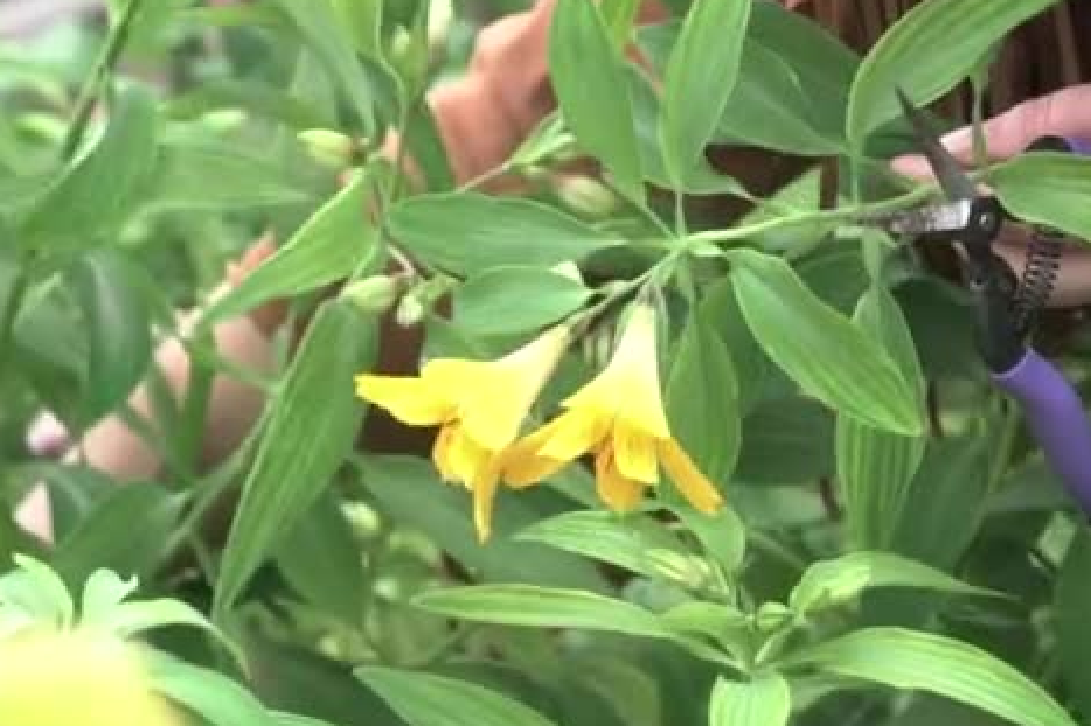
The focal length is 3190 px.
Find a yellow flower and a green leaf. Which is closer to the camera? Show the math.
Yellow flower: pixel (617, 430), depth ≈ 90.5 cm
Green leaf: pixel (300, 442), depth ≈ 103.4 cm
Comparison: 90.5 < 103.4
Closer to the camera: yellow flower
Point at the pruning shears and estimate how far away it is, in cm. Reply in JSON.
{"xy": [1022, 360], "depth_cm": 102.3}
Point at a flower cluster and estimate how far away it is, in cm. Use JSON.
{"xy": [564, 440], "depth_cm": 90.1}
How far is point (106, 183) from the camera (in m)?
1.034
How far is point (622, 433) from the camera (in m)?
0.905
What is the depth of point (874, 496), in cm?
100.6
